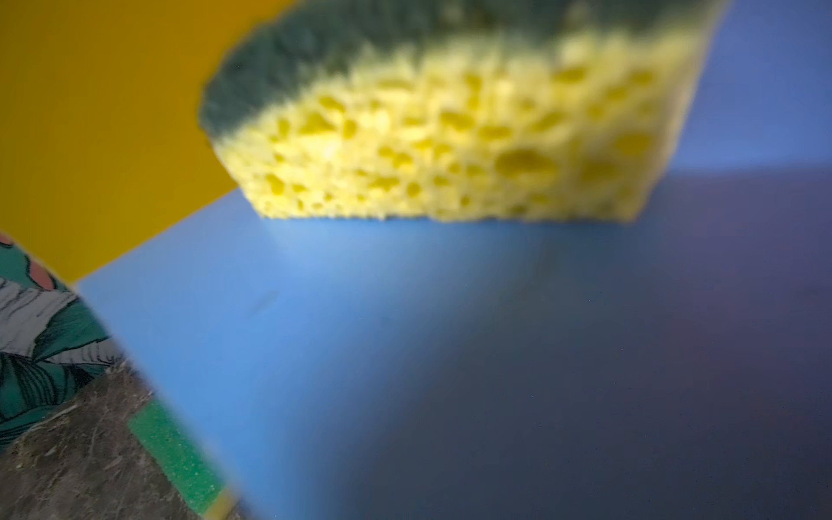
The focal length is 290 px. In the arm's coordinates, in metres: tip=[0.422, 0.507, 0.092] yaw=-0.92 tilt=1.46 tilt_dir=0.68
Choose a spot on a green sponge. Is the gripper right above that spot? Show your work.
Green sponge: at (192, 475)
Spot straight below the gripper: (409, 435)
Offset right in the picture ≈ -0.141 m
Offset up in the picture ≈ 0.027 m (measured in the arm's xy plane; from this camera angle, the point appears below the landing spot)
Picture right, in the arm's axes = (cos(yaw), sin(yaw)) = (cos(-0.92), sin(-0.92)) = (0.606, -0.796)
Picture up, in the arm's axes = (-sin(yaw), cos(yaw)) = (0.796, 0.606)
Move = offset right · picture right + offset up · picture up = -0.141 · (0.606, -0.796) + 0.027 · (0.796, 0.606) = (-0.064, 0.129) m
Target = tip + move = (0.422, 0.507) + (-0.064, 0.129) = (0.358, 0.636) m
Length of the move = √((-0.064)² + 0.129²) = 0.144 m
Lined up (within 0.02 m)? 0.144 ≥ 0.02, so no
